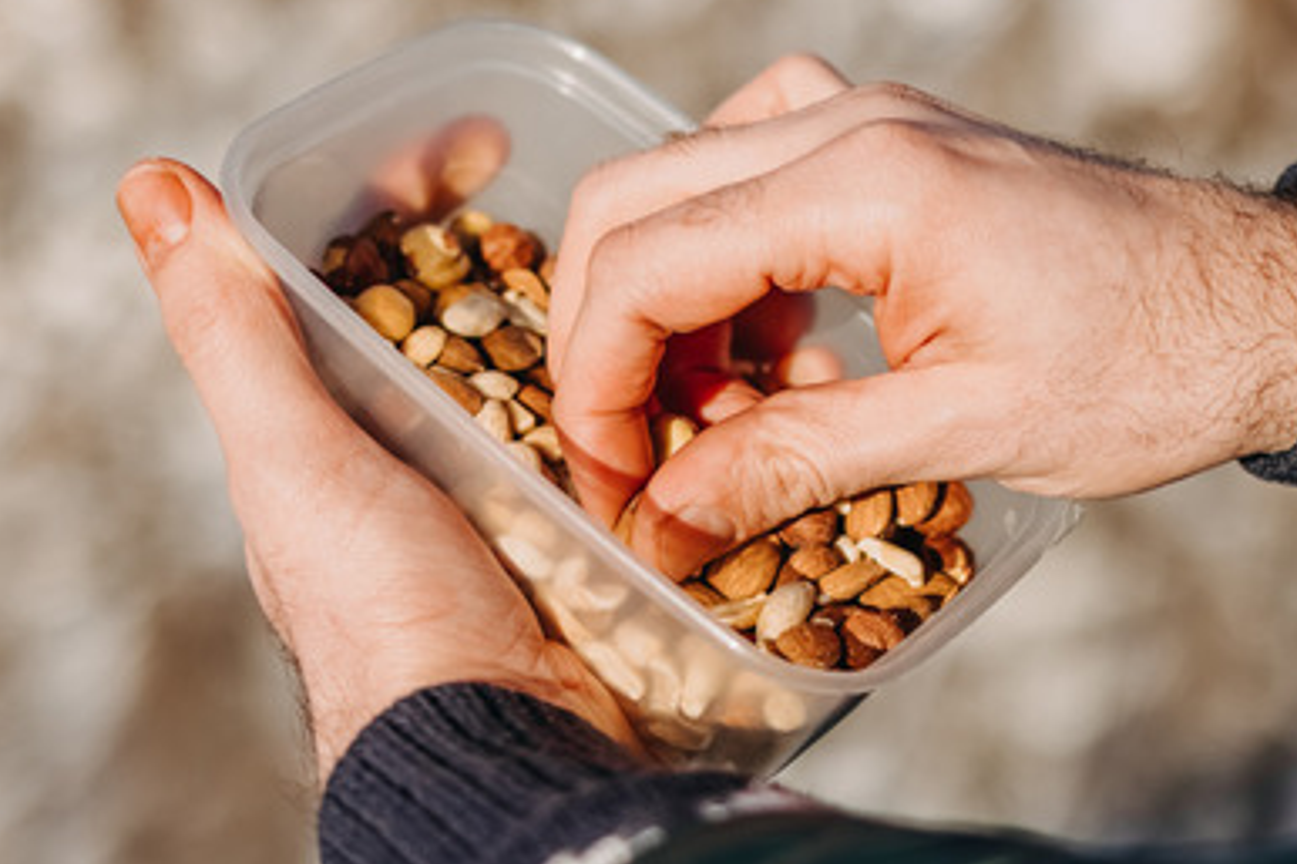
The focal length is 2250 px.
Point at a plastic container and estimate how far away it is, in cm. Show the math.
Pixel: (502, 499)
Endpoints: (327, 82), (824, 727)
Size in the image = sqrt((824 - 327)^2 + (727 - 82)^2) = 814 px
True size ≈ 15.5 cm
Distance from the camera = focal length * true size / size in the image = 2250 * 15.5 / 814 = 42.8 cm
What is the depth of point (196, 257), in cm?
41.9
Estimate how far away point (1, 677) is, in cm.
54.1
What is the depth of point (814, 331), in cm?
47.0
